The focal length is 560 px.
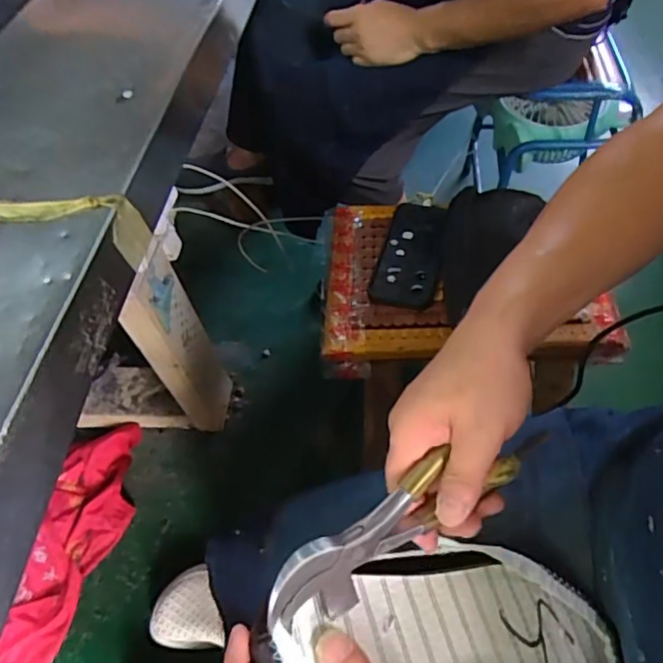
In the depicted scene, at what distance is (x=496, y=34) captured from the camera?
71.9 centimetres

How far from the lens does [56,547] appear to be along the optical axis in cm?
103.9

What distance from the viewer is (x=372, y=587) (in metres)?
0.347

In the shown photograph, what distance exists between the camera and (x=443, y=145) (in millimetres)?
1282

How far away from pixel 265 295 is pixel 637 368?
0.909 m

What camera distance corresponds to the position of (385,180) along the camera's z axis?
3.323 feet

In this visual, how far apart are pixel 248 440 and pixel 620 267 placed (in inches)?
35.72

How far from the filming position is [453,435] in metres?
0.313

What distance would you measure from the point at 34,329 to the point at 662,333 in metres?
0.613

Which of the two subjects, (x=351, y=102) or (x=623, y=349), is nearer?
(x=623, y=349)

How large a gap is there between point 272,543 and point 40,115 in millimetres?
454

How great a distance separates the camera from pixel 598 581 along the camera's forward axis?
417mm

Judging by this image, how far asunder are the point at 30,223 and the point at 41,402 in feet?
0.518

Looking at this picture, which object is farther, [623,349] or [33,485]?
[623,349]

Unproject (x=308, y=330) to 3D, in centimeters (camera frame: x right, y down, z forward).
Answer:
(-4.2, -1.0, 129.6)

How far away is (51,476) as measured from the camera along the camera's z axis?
0.395 meters

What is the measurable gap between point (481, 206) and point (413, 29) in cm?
30.4

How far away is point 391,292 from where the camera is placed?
68.4cm

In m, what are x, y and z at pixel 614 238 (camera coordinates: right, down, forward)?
(0.179, -0.059, 0.327)

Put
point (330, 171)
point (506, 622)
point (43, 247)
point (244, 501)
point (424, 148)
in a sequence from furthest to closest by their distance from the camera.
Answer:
point (424, 148) > point (244, 501) > point (330, 171) > point (43, 247) > point (506, 622)

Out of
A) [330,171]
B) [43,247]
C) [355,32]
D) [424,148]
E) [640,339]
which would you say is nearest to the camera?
[43,247]

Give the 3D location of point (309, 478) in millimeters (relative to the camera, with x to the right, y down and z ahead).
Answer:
(-31, 276, 1128)
